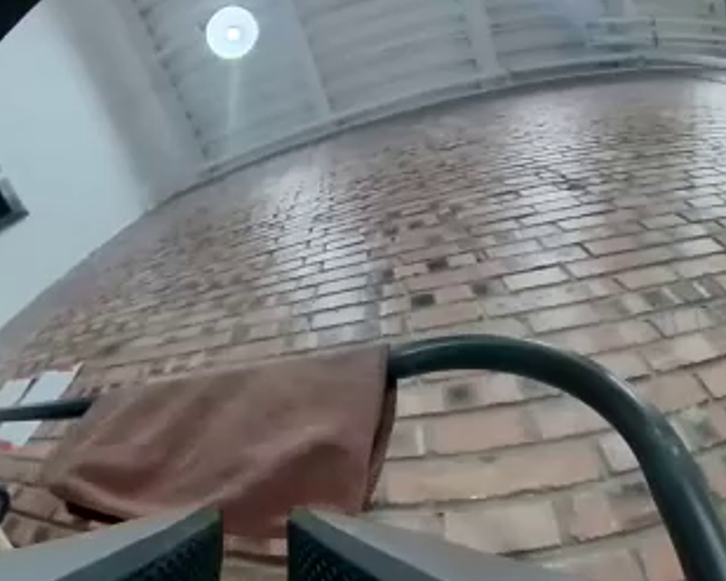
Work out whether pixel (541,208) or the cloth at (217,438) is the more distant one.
pixel (541,208)
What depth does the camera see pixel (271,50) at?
3.63 metres
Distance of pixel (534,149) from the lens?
1.38 metres
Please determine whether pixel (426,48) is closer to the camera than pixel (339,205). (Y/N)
N
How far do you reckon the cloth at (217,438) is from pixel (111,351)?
0.83 metres
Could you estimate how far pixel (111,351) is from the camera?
0.80 metres
